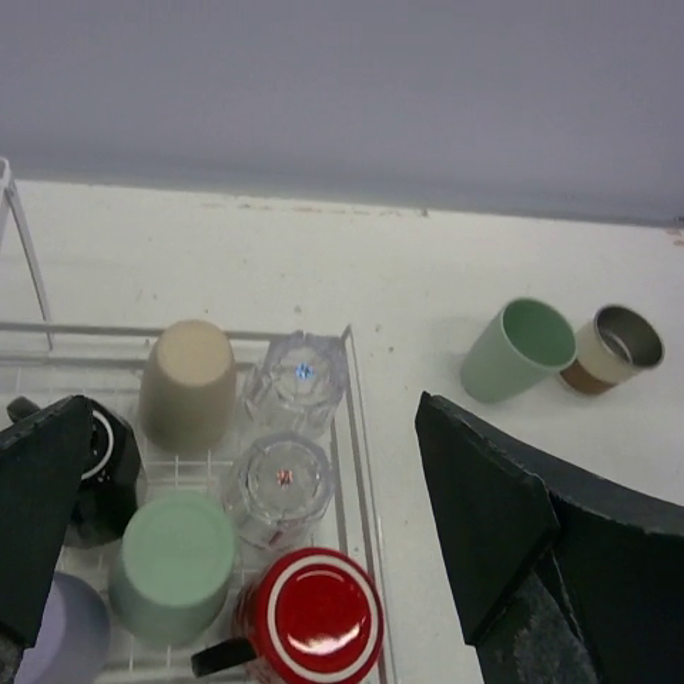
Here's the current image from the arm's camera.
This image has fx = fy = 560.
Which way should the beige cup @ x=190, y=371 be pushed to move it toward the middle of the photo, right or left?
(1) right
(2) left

(1)

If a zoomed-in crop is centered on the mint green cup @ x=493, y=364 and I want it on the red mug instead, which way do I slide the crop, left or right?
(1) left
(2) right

(1)

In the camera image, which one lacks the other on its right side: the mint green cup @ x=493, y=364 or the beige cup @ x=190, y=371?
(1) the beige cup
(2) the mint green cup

(2)

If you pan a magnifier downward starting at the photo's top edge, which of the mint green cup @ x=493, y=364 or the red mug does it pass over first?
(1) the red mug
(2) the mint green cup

(2)

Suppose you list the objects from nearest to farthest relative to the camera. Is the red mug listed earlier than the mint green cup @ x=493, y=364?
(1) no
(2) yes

(2)

